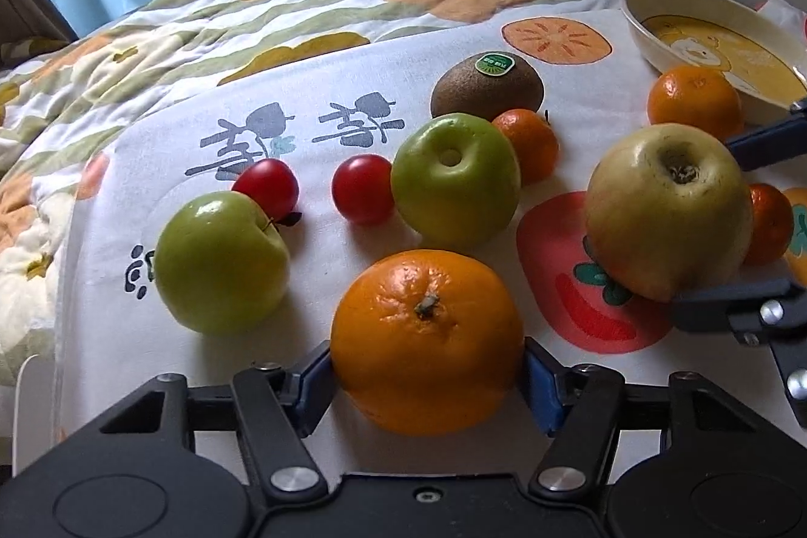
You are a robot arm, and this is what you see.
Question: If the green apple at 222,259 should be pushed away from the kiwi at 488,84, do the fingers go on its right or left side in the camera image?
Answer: Right.

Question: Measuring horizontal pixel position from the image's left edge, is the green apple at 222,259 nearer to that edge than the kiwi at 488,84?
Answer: Yes.

